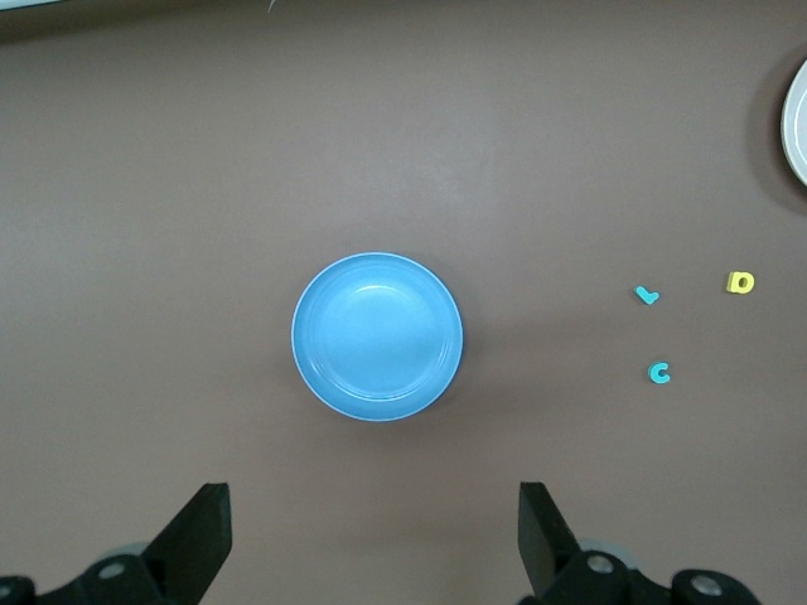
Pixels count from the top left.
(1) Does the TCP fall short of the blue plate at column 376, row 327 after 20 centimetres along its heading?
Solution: Yes.
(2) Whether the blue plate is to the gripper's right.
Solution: No.
